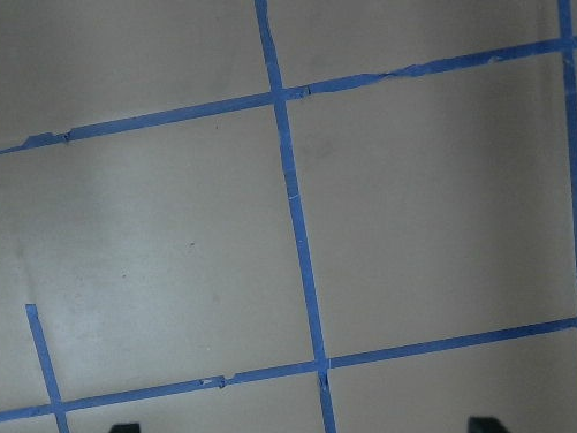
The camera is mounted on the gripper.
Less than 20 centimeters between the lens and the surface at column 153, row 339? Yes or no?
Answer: No.
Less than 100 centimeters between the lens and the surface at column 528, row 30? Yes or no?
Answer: Yes.
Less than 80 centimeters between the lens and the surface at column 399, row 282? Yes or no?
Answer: Yes.
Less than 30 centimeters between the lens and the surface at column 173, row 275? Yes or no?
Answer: No.
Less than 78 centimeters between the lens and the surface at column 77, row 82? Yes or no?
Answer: Yes.
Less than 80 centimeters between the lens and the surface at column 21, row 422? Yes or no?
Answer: Yes.
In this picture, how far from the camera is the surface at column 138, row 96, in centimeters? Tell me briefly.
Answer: About 43.8 centimeters.
